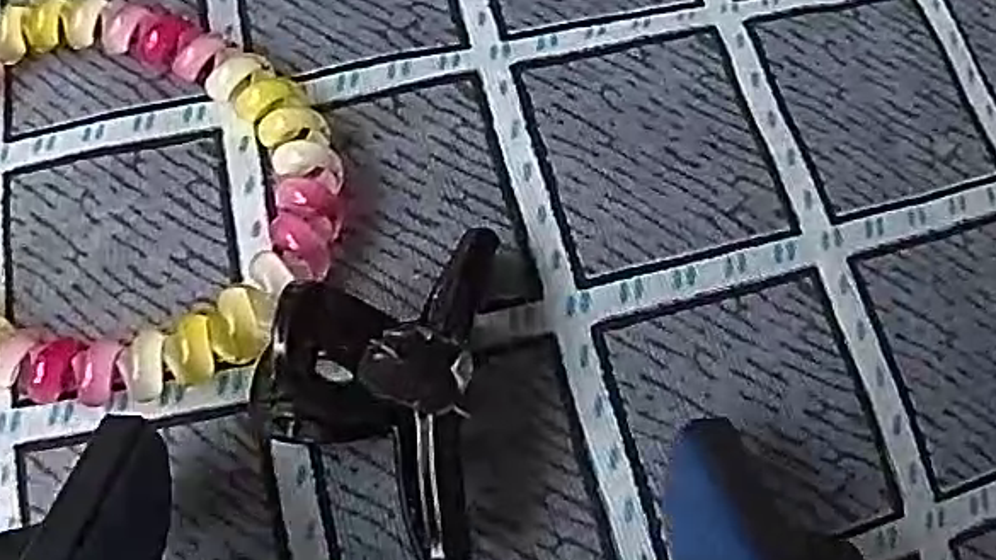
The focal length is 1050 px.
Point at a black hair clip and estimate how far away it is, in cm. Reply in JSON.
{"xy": [348, 373], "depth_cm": 12.5}
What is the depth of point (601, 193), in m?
0.15
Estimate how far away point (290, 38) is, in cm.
16.3
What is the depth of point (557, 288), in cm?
14.1
